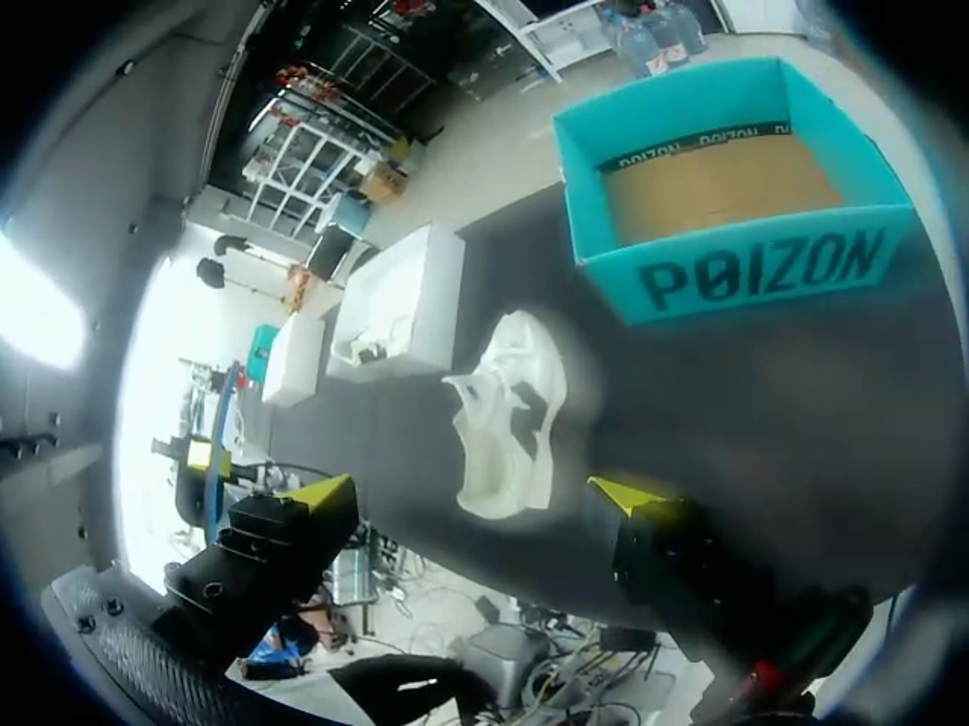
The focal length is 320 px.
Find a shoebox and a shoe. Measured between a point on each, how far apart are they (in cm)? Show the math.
Shoebox: pixel (698, 238), depth ≈ 20.0 cm
Shoe: pixel (512, 397), depth ≈ 38.6 cm
Difference in the image plane ≈ 19.9 cm
Depth difference = 38.6 − 20.0 = 18.6 cm
Straight-line distance = √(difference in the image plane² + depth difference²) = √(19.9² + 18.6²) = 27.2 cm
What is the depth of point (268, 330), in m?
1.591
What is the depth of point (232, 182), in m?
3.319
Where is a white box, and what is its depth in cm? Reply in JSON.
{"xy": [426, 283], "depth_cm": 56.8}
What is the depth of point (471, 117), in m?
2.546
